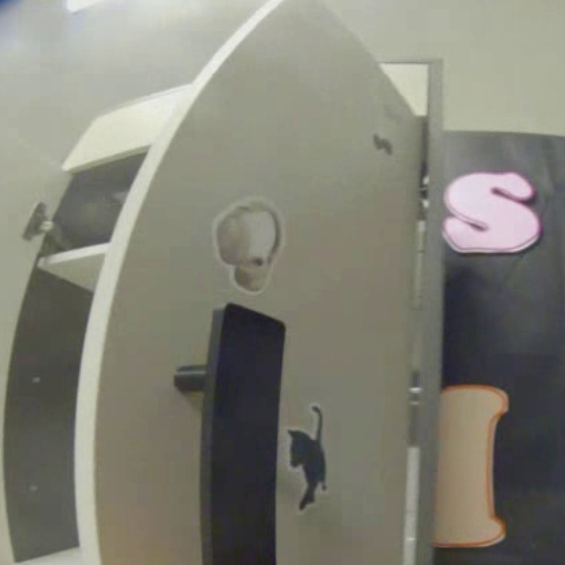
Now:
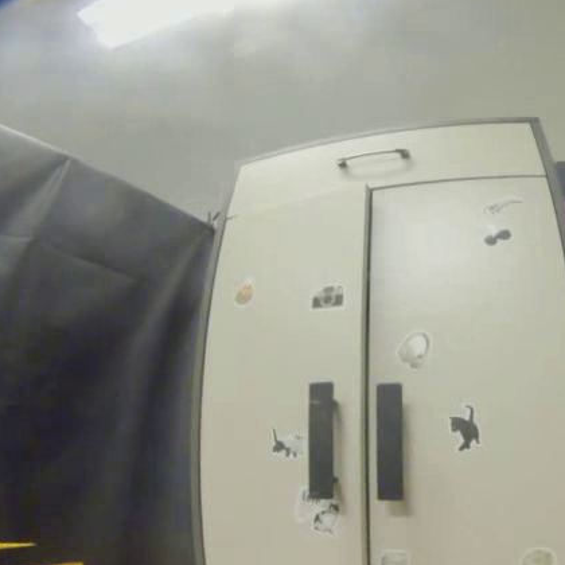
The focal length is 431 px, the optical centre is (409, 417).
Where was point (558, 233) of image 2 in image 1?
[426, 176]
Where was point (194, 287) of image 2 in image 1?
hidden
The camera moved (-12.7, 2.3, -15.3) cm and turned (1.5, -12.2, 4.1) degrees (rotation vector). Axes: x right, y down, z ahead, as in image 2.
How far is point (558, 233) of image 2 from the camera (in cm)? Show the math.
Match in image 1: (426, 176)
Lens distortion: too large to triangulate
Depth by eye ~ 50.5 cm
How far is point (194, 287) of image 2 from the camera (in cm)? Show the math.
Match in image 1: hidden, so can't triangulate
Depth by eye ~ 128.0 cm
